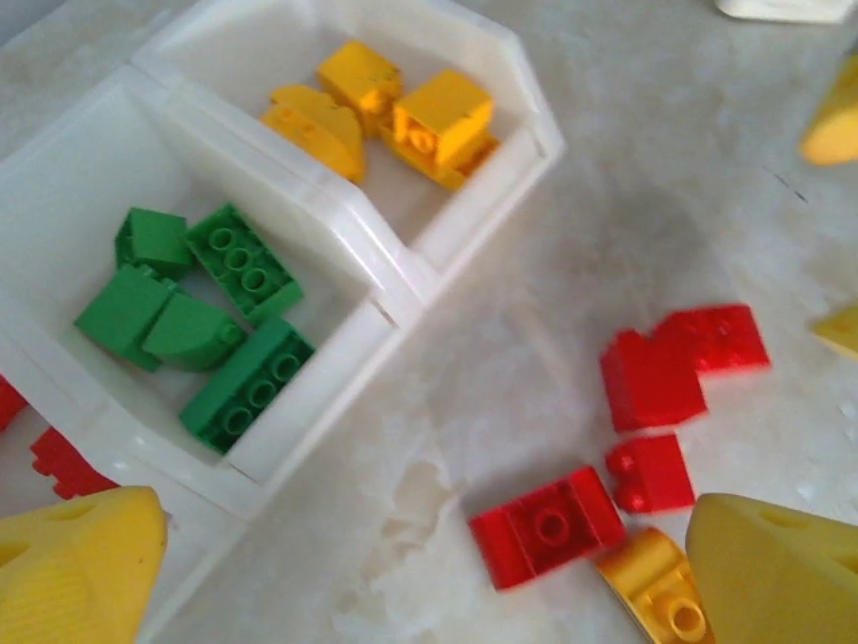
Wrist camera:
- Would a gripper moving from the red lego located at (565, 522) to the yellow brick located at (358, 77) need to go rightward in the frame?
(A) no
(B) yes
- (A)
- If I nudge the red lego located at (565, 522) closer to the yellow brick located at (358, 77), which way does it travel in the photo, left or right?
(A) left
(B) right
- (A)
